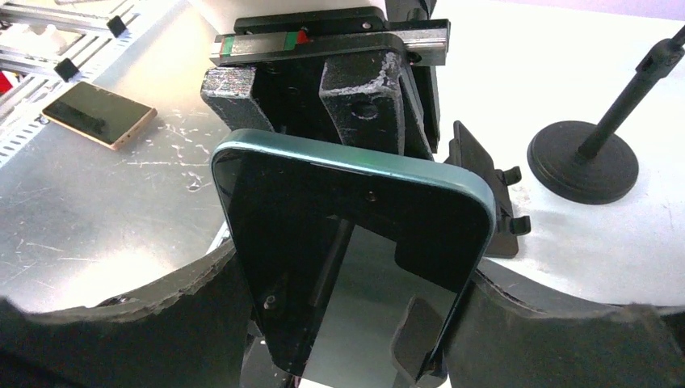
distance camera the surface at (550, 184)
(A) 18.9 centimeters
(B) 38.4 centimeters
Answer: (B) 38.4 centimeters
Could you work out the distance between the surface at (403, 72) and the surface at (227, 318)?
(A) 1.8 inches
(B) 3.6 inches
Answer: (B) 3.6 inches
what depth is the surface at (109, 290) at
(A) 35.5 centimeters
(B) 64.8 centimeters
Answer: (A) 35.5 centimeters
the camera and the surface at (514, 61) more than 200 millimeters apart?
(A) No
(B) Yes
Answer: (B) Yes
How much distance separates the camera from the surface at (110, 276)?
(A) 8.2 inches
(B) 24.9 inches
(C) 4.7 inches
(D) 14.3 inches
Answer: (D) 14.3 inches
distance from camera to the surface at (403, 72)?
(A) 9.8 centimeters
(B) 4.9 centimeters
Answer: (A) 9.8 centimeters
